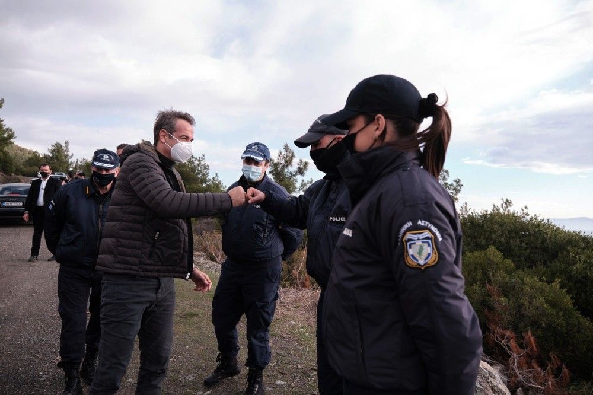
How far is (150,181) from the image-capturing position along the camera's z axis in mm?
2803

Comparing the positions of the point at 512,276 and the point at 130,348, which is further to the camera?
the point at 512,276

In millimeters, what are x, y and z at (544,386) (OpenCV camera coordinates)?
(2370, 1803, 4227)

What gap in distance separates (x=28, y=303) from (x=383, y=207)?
6.73 metres

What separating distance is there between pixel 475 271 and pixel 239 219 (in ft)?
11.0

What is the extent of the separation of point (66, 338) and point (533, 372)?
446 cm

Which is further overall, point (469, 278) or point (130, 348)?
point (469, 278)

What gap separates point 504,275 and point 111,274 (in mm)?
4420

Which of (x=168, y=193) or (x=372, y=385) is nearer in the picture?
(x=372, y=385)

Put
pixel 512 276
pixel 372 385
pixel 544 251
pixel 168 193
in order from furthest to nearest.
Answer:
pixel 544 251, pixel 512 276, pixel 168 193, pixel 372 385

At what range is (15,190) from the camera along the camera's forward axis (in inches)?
630

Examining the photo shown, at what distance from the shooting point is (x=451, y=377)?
1571mm

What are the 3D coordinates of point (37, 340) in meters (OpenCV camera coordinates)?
(-3.02, 1.66, 5.16)

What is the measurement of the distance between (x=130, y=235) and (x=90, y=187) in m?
1.76

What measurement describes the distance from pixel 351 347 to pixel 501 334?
148 inches

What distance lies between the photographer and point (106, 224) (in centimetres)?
292

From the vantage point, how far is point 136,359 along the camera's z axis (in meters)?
4.77

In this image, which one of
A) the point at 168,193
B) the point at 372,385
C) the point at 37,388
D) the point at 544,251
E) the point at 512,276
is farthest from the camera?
the point at 544,251

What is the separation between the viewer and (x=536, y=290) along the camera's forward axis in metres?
4.88

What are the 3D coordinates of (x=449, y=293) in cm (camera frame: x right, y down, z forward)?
(54, 34, 157)

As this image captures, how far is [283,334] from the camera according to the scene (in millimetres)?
5875

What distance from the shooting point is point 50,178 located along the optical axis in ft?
30.2

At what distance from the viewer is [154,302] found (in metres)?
3.02
